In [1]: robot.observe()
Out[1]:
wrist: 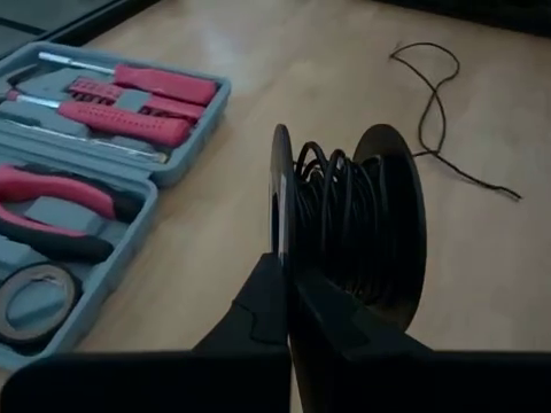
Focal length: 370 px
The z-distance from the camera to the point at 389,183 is one hundred twenty-nine millimetres.
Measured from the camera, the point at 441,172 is two hundred ninety-four millimetres away.
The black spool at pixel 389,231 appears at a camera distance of one hundred twenty-four millimetres.
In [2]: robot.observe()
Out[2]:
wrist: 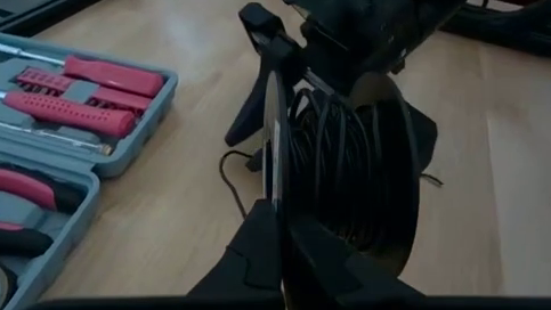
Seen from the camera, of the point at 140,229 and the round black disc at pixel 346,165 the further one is the point at 140,229.
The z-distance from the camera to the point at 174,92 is three hundred fourteen millimetres.
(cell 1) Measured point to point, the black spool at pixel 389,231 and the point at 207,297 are one hundred twenty-three millimetres apart.
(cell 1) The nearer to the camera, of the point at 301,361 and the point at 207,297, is the point at 301,361.
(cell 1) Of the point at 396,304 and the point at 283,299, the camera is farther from the point at 396,304.
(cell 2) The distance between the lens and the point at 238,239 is seventy-nine millimetres.
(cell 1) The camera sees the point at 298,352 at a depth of eighty-eight millimetres.
